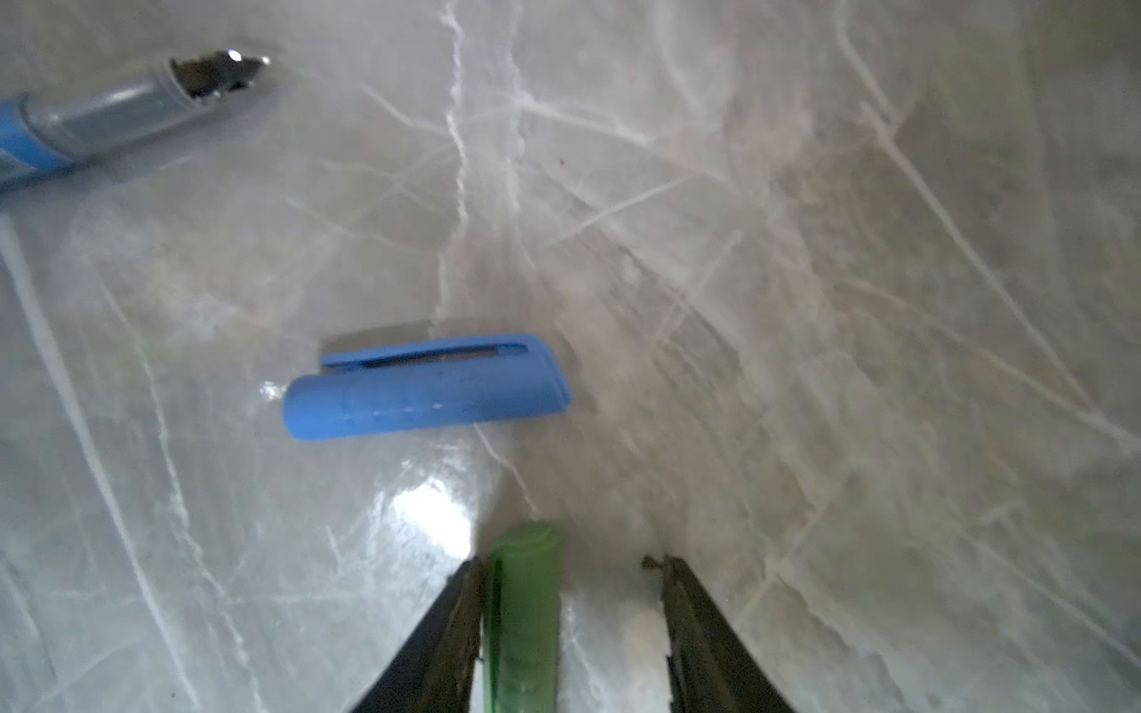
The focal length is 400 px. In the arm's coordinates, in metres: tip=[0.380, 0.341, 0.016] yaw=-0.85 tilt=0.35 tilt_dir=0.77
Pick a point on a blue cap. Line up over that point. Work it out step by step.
Blue cap: at (425, 385)
Spot straight below the gripper: (565, 581)
Offset right in the picture ≈ -0.029 m
Offset up in the picture ≈ 0.046 m
Picture right, in the arm's axes = (cos(yaw), sin(yaw)) = (cos(-0.85), sin(-0.85)) = (0.660, -0.751)
Picture up, in the arm's axes = (-sin(yaw), cos(yaw)) = (0.751, 0.660)
Move = offset right × picture right + offset up × picture up = -0.029 × (0.660, -0.751) + 0.046 × (0.751, 0.660) = (0.015, 0.052) m
New position = tip + move = (0.380, 0.341) + (0.015, 0.052) = (0.395, 0.393) m
Distance to move = √(0.015² + 0.052²) = 0.054 m
Lined up before moving (within 0.02 m)? 0.054 ≥ 0.02, so no
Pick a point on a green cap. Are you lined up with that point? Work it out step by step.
Green cap: at (525, 593)
Spot straight below the gripper: (565, 581)
Offset right in the picture ≈ -0.009 m
Offset up in the picture ≈ 0.000 m
Picture right, in the arm's axes = (cos(yaw), sin(yaw)) = (cos(-0.85), sin(-0.85)) = (0.660, -0.751)
Picture up, in the arm's axes = (-sin(yaw), cos(yaw)) = (0.751, 0.660)
Move = offset right × picture right + offset up × picture up = -0.009 × (0.660, -0.751) + 0.000 × (0.751, 0.660) = (-0.006, 0.007) m
New position = tip + move = (0.380, 0.341) + (-0.006, 0.007) = (0.374, 0.348) m
Distance to move = √((-0.006)² + 0.007²) = 0.009 m
Lined up (within 0.02 m)? 0.009 < 0.02, so yes
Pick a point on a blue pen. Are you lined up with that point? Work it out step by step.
Blue pen: at (123, 117)
Spot straight below the gripper: (565, 581)
Offset right in the picture ≈ -0.089 m
Offset up in the picture ≈ 0.098 m
Picture right, in the arm's axes = (cos(yaw), sin(yaw)) = (cos(-0.85), sin(-0.85)) = (0.660, -0.751)
Picture up, in the arm's axes = (-sin(yaw), cos(yaw)) = (0.751, 0.660)
Move = offset right × picture right + offset up × picture up = -0.089 × (0.660, -0.751) + 0.098 × (0.751, 0.660) = (0.015, 0.132) m
New position = tip + move = (0.380, 0.341) + (0.015, 0.132) = (0.395, 0.473) m
Distance to move = √(0.015² + 0.132²) = 0.133 m
Lined up (within 0.02 m)? 0.133 ≥ 0.02, so no
